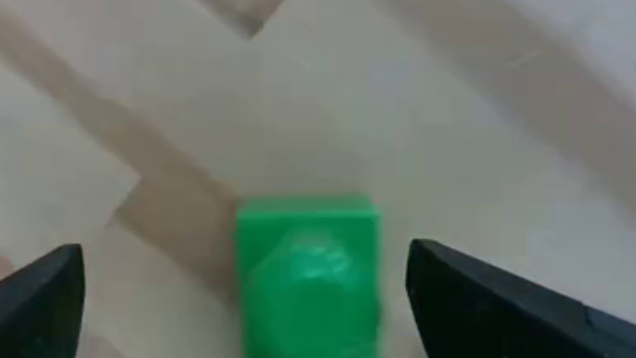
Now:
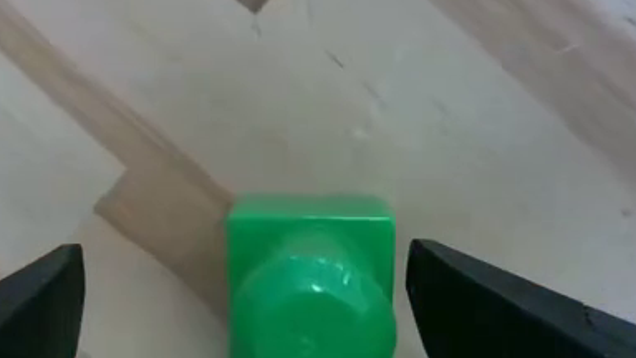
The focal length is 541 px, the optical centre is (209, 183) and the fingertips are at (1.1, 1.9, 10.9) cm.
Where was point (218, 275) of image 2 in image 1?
[227, 268]
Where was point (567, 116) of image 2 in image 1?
[527, 120]
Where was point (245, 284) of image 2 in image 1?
[253, 275]
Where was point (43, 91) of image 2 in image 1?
[64, 111]
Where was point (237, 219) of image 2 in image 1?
[244, 218]
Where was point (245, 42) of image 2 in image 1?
[242, 63]
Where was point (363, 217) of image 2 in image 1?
[354, 213]
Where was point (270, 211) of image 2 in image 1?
[273, 210]
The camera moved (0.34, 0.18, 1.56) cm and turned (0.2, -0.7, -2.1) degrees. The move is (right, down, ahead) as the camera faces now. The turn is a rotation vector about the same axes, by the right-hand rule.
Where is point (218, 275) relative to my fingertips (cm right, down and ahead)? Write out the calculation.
Match in image 1: (227, 268)
Lens distortion: small
Without the rotation = (227, 268) rotated by (-0.2, 0.7, 2.1) degrees = (230, 271)
Shift in x = 230 - 218 = 12 px
Pixels from centre = 230 - 209 = 21 px
Depth = (focal length · move right - pixels from centre · move ahead) / shift = (541 · 0.34 - 21 · 1.56) / 12 = (183.94 - 32.76) / 12 = 151.18 / 12 = 12.6 cm
Right of the camera = (x - centre x) · depth / focal length = (218 - 209) · 12.6 / 541 = 0.2 cm
Down from the camera = (y - centre y) · depth / focal length = (275 - 183) · 12.6 / 541 = 2.1 cm
Offset = (right, down, depth) - fingertips = (0.2, 2.1, 12.6) - (1.1, 1.9, 10.9) = (-0.9, 0.2, 1.7) cm
Between the fingers? maybe
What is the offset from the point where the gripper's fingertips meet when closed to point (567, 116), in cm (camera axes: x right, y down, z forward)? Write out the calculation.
Match in image 1: (527, 120)
Lens distortion: small
Without the rotation = (527, 120) rotated by (-0.2, 0.7, 2.1) degrees = (538, 133)
Shift in x = 538 - 567 = -29 px
Pixels from centre = 538 - 209 = 329 px
Depth = (focal length · move right - pixels from centre · move ahead) / shift = (541 · 0.34 - 329 · 1.56) / (-29) = (183.94 - 513.24) / (-29) = -329.3 / (-29) = 11.4 cm
Right of the camera = (x - centre x) · depth / focal length = (567 - 209) · 11.4 / 541 = 7.5 cm
Down from the camera = (y - centre y) · depth / focal length = (116 - 183) · 11.4 / 541 = -1.4 cm
Offset = (right, down, depth) - fingertips = (7.5, -1.4, 11.4) - (1.1, 1.9, 10.9) = (6.4, -3.3, 0.5) cm
Between the fingers? no
